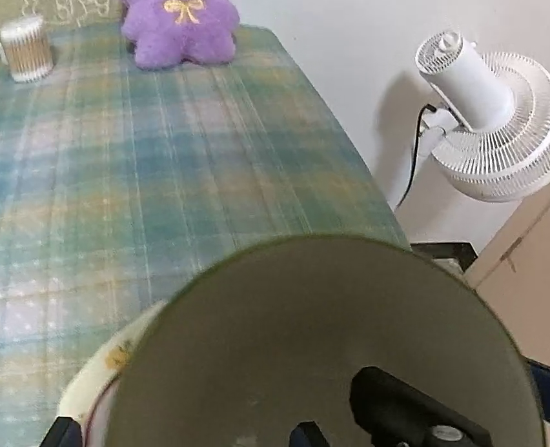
Looking at this photo, what's the depth of the surface at (470, 346)? No need to be exact. Write numbers in words.
Eleven centimetres
Looking at this photo, what's the depth of the surface at (388, 126)? No need to be exact. Write numbers in words.
Eighty-two centimetres
Looking at this photo, what's the depth of the surface at (97, 20)? No need to be exact. Write numbers in words.
Forty-nine centimetres
Looking at this photo, what's the depth of the surface at (240, 290)? No need to be exact. Write numbers in words.
Eleven centimetres
Looking at this photo, what's the depth of the surface at (472, 161)? No need to be exact. Write numbers in words.
Fifty-eight centimetres
